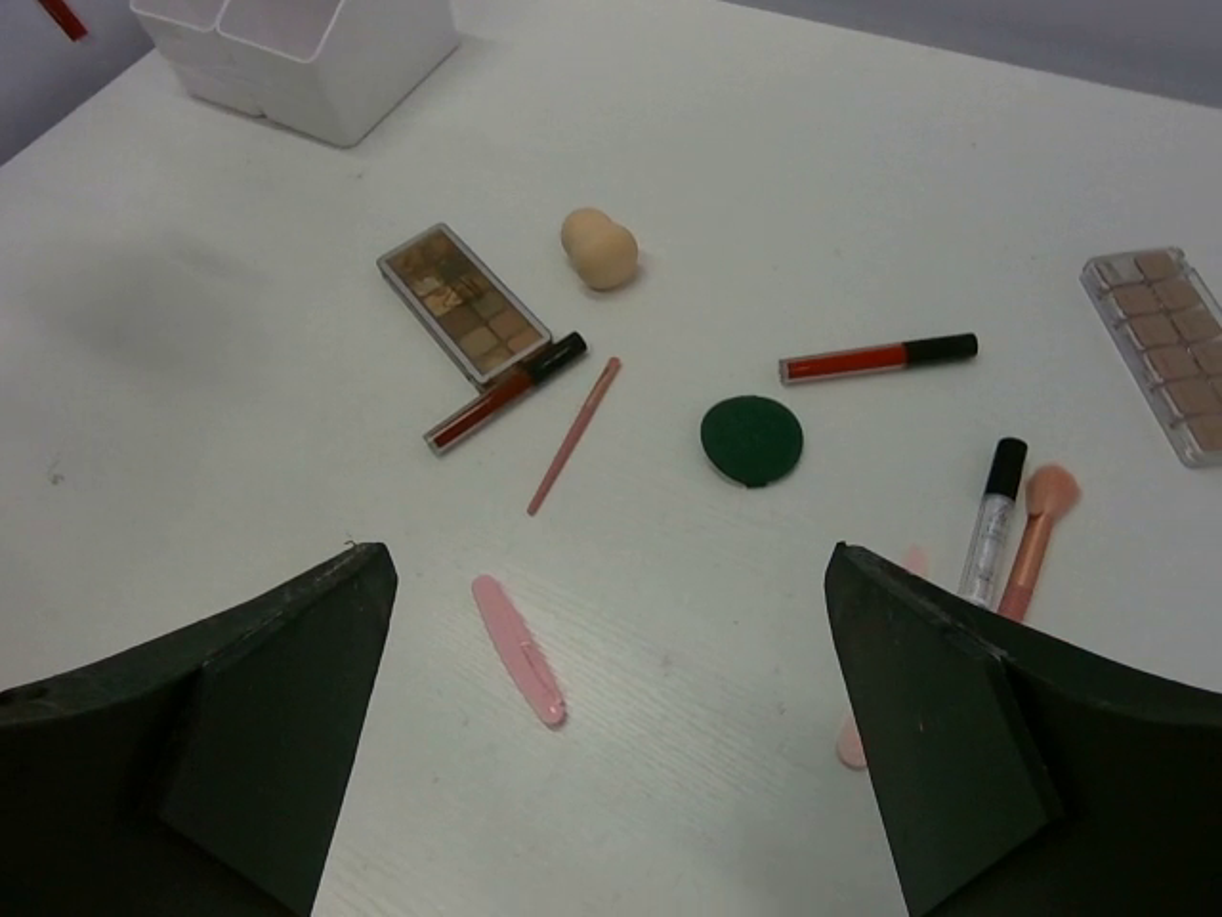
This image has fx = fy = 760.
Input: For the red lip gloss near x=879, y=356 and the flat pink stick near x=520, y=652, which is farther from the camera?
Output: the red lip gloss
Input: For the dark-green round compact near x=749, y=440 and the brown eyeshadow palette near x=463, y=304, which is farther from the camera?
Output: the brown eyeshadow palette
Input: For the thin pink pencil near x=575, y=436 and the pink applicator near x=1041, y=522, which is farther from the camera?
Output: the thin pink pencil
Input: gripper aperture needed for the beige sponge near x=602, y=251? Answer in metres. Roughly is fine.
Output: 0.04 m
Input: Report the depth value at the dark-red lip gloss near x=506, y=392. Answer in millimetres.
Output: 410 mm
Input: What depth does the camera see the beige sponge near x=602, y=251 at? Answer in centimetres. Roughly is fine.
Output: 43 cm
